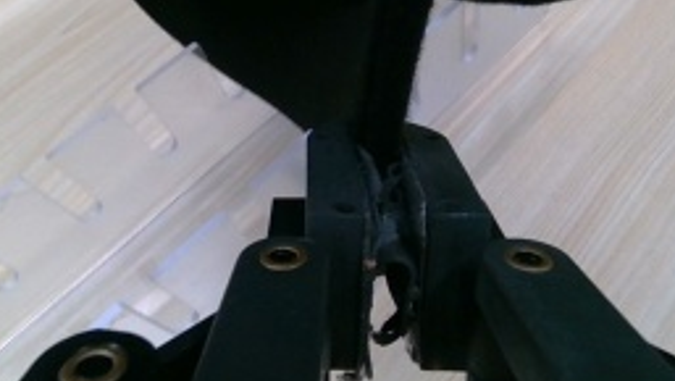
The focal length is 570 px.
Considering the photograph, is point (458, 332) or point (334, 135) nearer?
point (458, 332)

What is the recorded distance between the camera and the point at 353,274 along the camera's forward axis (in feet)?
0.27

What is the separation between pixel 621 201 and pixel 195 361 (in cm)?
21.8

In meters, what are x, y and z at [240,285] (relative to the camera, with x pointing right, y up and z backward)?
(-0.012, -0.011, -0.070)

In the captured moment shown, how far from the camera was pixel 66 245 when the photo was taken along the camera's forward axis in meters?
0.23

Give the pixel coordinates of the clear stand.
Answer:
(30, 235)

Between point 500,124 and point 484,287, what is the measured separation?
0.660 ft

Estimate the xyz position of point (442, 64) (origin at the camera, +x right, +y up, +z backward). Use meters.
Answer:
(0.048, 0.058, -0.256)

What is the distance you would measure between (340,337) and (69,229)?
17.8 cm

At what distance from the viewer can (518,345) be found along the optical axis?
6.6cm

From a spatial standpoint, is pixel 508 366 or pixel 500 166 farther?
pixel 500 166

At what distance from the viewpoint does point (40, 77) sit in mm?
311

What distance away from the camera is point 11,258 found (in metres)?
0.21

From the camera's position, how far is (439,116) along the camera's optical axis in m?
0.27

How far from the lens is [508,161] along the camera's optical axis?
255mm

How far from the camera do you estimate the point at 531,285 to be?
7.1 cm

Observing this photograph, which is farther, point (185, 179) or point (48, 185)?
point (185, 179)

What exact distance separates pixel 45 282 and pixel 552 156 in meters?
0.22
